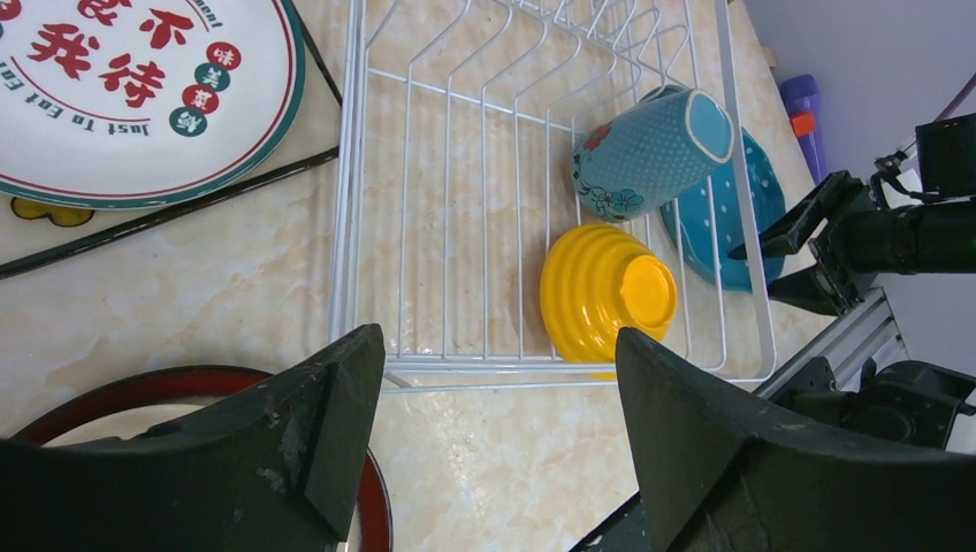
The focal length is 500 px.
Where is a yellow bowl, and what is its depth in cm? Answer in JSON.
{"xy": [608, 288], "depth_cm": 34.8}
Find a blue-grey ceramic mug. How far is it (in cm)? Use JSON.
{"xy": [648, 154], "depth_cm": 35.0}
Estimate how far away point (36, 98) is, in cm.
24.8
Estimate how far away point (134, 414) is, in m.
0.236
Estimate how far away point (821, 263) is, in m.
0.440
